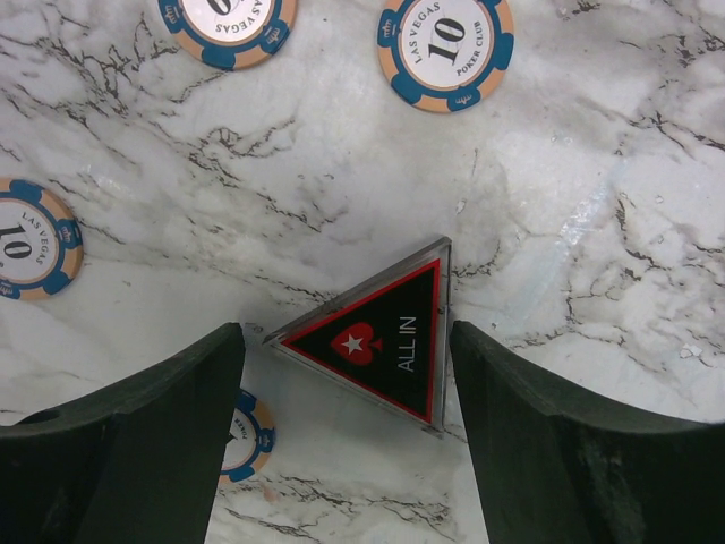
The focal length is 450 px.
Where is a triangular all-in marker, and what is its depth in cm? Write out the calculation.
Location: (376, 339)
Endpoints: (285, 327), (447, 333)
Size in the image = sqrt((447 - 285)**2 + (333 - 327)**2) = 162 px
Actual size ~ 5.5 cm
Distance from the camera = focal length * actual size / size in the image = 450 * 5.5 / 162 = 15.3 cm
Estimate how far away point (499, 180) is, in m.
0.141
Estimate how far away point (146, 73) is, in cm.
13.3
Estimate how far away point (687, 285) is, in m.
0.150
